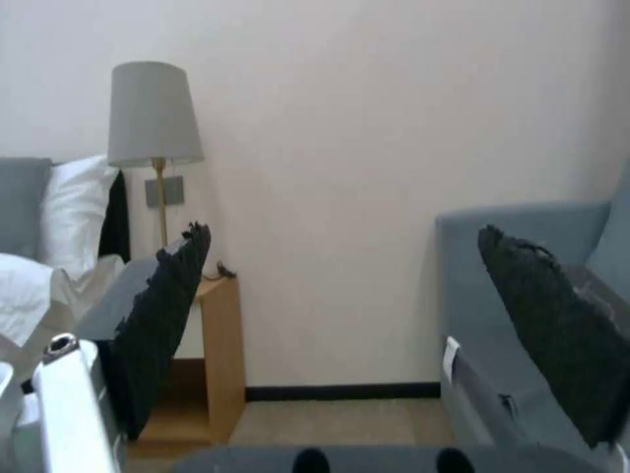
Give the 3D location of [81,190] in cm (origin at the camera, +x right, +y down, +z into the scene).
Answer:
(-93.9, -14.0, 127.4)

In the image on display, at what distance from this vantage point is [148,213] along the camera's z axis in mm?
1429

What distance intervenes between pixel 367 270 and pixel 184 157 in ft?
2.552

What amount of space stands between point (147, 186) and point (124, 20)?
21.09 inches

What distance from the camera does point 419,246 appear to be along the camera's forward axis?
1.295 meters

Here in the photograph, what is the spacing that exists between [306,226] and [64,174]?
0.987 metres

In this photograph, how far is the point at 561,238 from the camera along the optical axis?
3.433 feet

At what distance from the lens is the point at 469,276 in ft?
3.647

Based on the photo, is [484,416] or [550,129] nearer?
[484,416]

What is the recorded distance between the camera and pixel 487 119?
1232 mm

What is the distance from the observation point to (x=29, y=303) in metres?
0.823

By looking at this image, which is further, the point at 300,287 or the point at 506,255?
the point at 300,287

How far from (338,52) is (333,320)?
82.4 centimetres

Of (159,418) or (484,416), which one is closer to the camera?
(484,416)

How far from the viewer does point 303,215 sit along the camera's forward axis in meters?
1.345

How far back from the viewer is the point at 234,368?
4.216 feet

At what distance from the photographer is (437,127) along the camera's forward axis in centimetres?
125.7

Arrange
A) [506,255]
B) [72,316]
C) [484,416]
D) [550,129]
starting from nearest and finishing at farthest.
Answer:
1. [506,255]
2. [484,416]
3. [72,316]
4. [550,129]

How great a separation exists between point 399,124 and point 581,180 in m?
0.700

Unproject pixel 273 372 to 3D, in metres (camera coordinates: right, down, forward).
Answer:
(-0.182, 0.446, 1.395)

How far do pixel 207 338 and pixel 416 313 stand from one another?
2.680 ft

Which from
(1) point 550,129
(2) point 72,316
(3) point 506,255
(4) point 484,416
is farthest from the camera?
(1) point 550,129

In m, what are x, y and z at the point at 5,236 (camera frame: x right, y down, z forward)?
(-0.984, 0.000, 1.012)
